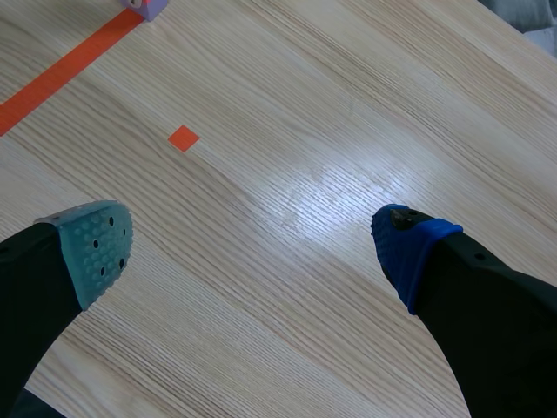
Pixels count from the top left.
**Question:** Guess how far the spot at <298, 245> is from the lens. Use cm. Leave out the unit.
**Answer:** 29.8

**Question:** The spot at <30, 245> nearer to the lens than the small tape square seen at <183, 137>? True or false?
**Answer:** true

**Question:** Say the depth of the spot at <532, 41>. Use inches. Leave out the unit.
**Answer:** 17.7

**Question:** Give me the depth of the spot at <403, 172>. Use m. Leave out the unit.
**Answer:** 0.344

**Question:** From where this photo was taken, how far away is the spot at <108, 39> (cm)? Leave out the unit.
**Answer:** 31.1

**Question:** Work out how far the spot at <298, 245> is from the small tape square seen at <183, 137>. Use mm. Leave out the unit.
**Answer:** 139

